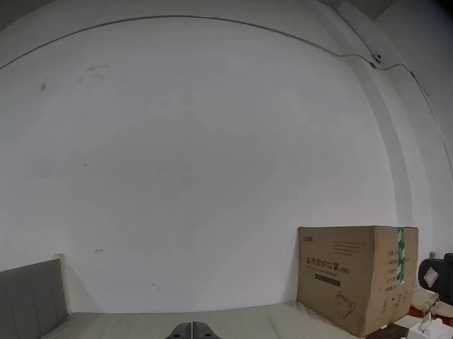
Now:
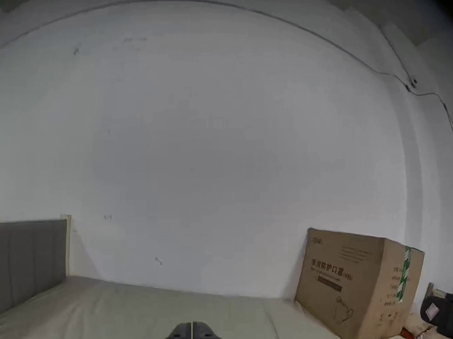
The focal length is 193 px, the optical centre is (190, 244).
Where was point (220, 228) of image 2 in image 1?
[210, 245]
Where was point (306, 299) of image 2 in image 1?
[308, 298]
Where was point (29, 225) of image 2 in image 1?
[25, 271]
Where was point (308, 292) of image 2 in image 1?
[309, 291]
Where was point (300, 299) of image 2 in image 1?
[302, 299]
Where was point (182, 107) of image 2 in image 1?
[154, 131]
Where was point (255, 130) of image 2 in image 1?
[229, 141]
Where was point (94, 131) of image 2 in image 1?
[73, 168]
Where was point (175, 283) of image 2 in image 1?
[176, 305]
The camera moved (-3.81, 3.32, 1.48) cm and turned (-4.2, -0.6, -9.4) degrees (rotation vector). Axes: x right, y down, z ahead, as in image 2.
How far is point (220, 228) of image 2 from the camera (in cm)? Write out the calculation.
Match in image 1: (210, 245)
Lens distortion: small
Corrected for the turn = (210, 245) rotated by (4.2, 0.6, 9.4) degrees = (213, 234)
Shift in x = 213 − 220 = -7 px, too small to triangulate
Depth ≈ 109.7 cm
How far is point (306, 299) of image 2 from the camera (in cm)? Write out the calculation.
Match in image 1: (308, 298)
Lens distortion: too large to triangulate
Depth ≈ 103.7 cm
